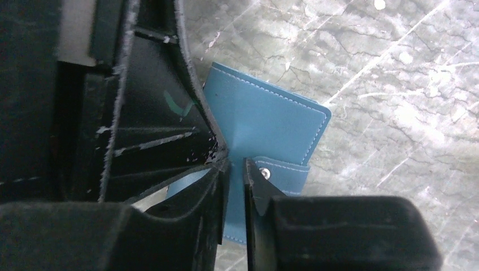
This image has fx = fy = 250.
Prompt: Is the wallet within 17mm of the gripper's line of approach?
Response: no

Prompt: how far ahead along the gripper direction is the wallet
Give it in mm.
Response: 19

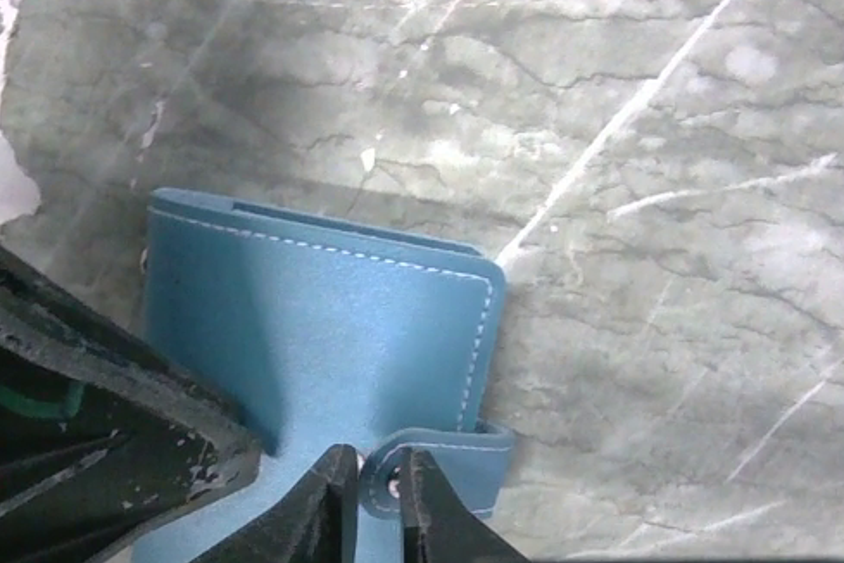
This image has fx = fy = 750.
Prompt: how far ahead along the gripper direction is the wallet
Give it in mm.
Response: 31

